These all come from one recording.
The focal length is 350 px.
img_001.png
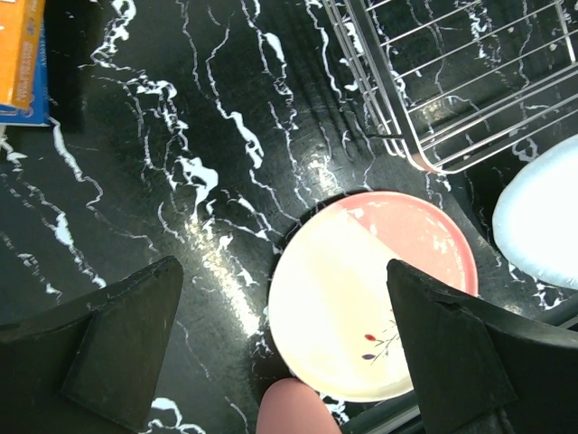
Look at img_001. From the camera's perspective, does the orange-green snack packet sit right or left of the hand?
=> Left.
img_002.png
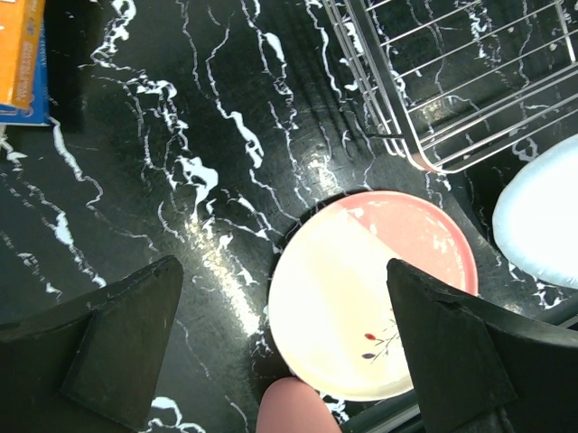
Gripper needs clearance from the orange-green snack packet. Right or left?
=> Right.
